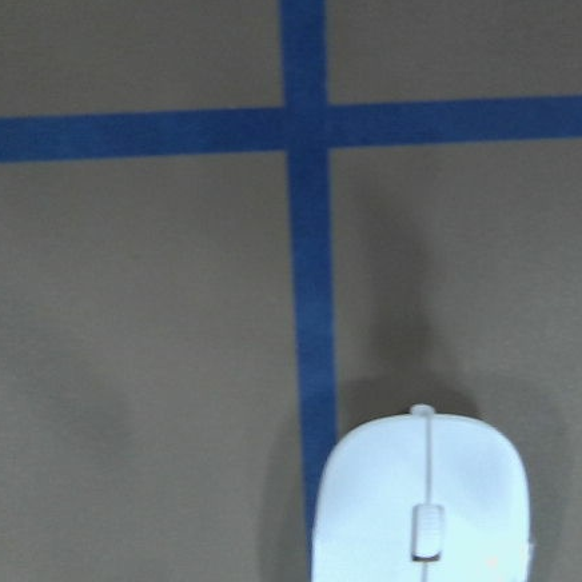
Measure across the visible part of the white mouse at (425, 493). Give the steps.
Real size ~ 5.5 cm
Endpoints: (319, 493), (527, 493)
Size in pixels = 527 - 319 = 208 px
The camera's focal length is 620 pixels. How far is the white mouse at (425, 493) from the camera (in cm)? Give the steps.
Distance = focal length * real size / size in pixels = 620 * 5.5 / 208 = 16.4 cm
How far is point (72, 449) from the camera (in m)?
0.166
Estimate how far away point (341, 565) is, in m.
0.160
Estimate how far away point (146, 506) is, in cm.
17.3
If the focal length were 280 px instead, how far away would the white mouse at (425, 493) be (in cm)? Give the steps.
Distance = focal length * real size / size in pixels = 280 * 5.5 / 208 = 7.4 cm
